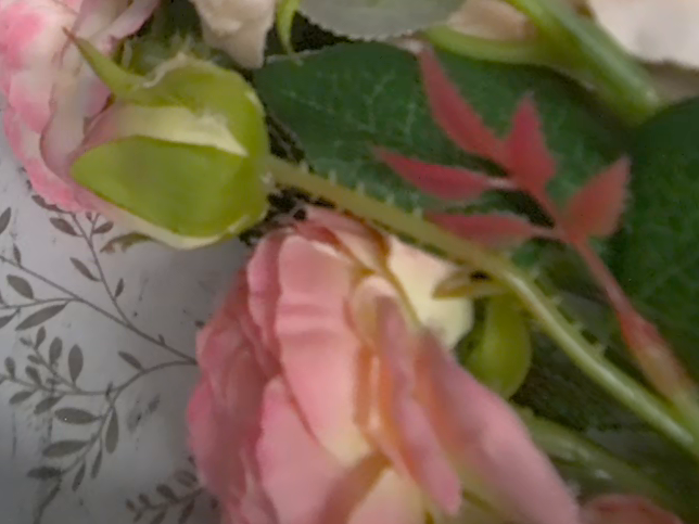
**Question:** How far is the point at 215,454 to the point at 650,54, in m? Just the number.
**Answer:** 0.072

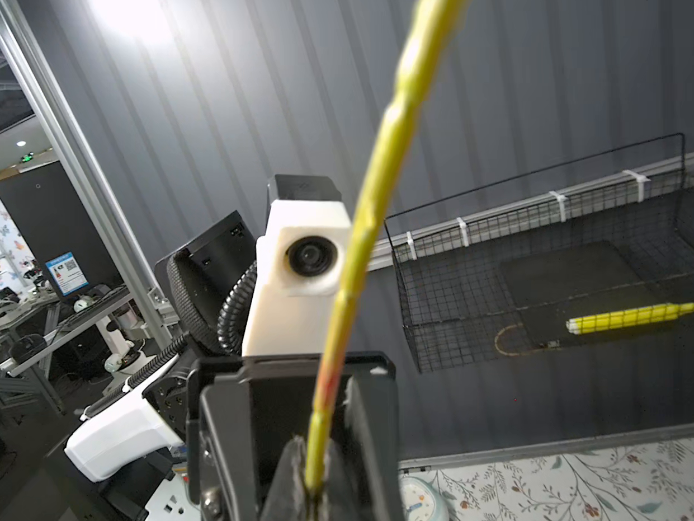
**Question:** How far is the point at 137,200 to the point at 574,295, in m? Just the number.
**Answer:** 0.635

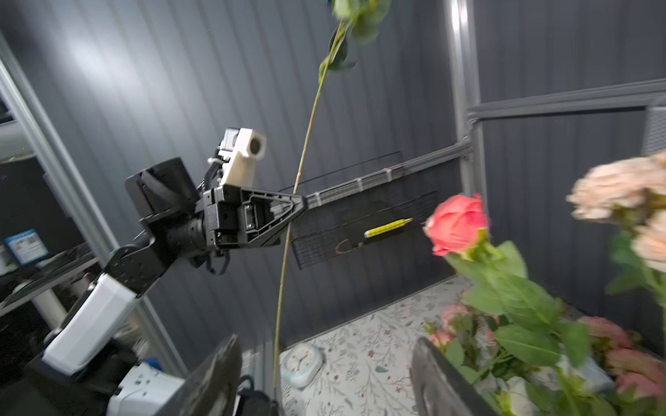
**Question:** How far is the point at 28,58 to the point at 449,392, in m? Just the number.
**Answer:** 0.857

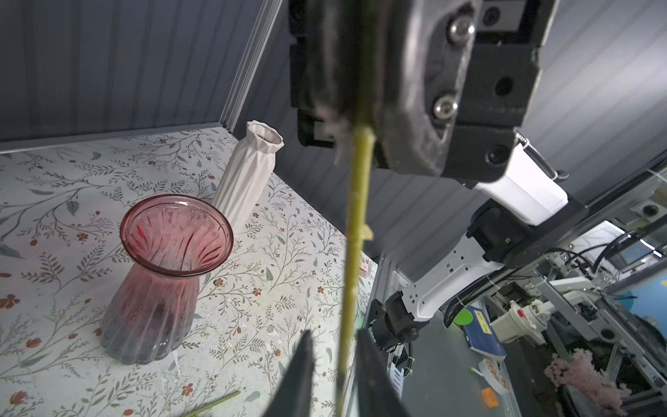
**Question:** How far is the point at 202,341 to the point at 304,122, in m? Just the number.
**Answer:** 0.394

